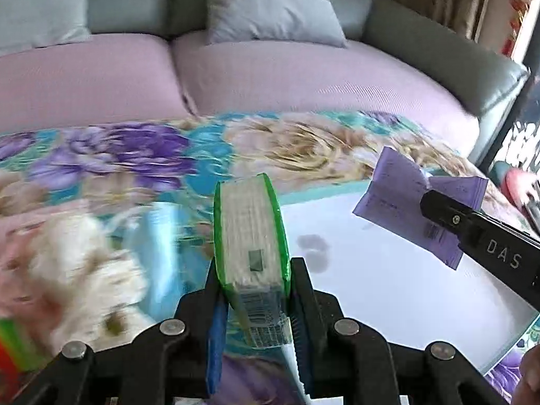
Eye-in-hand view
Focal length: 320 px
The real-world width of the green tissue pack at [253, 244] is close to 2.3 cm.
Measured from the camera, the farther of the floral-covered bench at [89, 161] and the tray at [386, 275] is the floral-covered bench.
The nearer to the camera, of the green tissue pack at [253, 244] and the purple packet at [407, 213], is the green tissue pack.
